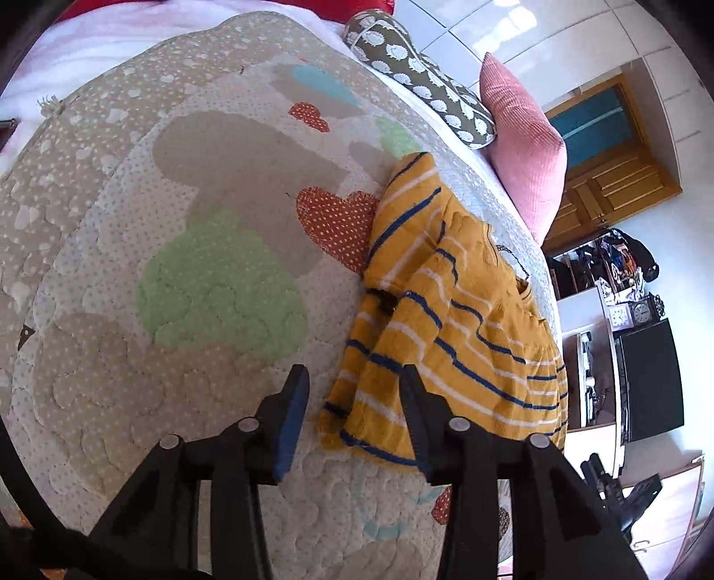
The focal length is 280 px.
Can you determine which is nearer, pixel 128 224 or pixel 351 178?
pixel 128 224

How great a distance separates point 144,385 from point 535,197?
28.99 inches

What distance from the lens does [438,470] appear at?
0.212ft

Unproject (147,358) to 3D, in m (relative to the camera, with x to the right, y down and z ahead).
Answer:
(-0.095, 0.026, 0.097)

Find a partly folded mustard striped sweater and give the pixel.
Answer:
(451, 321)

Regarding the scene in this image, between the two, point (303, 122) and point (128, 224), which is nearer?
point (128, 224)

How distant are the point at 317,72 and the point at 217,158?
0.225 m

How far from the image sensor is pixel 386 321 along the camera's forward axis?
18.4 centimetres

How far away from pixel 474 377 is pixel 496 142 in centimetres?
59.9

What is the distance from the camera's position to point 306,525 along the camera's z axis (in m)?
0.113

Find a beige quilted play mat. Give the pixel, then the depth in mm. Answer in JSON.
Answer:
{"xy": [134, 277], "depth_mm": 103}

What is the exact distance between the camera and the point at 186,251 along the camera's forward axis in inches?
4.99

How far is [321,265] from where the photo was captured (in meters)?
0.179

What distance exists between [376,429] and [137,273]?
15.0cm

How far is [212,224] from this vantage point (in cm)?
14.0

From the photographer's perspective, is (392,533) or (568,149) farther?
(568,149)

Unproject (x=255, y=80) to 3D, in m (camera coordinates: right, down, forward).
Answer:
(-0.097, -0.214, 0.190)

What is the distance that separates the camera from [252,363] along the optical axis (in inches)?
5.22

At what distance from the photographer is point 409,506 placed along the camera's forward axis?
0.514 ft
